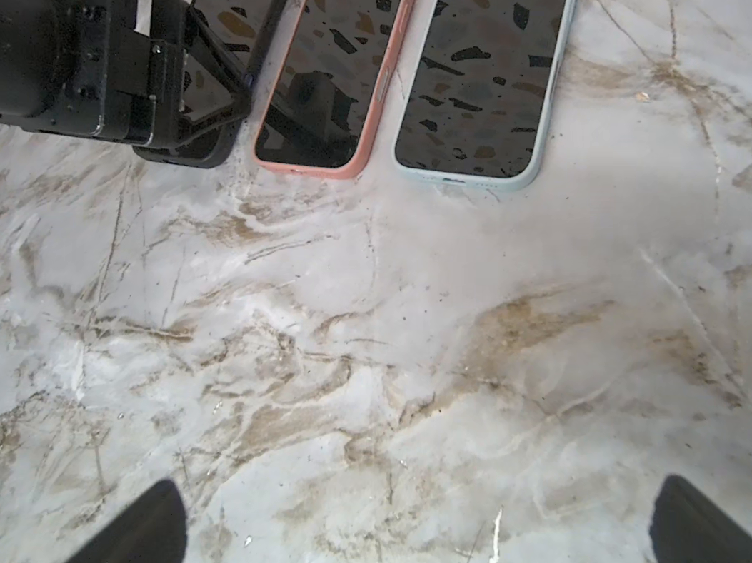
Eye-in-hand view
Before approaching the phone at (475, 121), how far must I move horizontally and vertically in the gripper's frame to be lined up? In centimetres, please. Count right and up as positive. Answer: 2.9, 2.7
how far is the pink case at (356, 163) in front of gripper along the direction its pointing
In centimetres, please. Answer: 17.8
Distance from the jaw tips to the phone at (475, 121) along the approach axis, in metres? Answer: 0.165
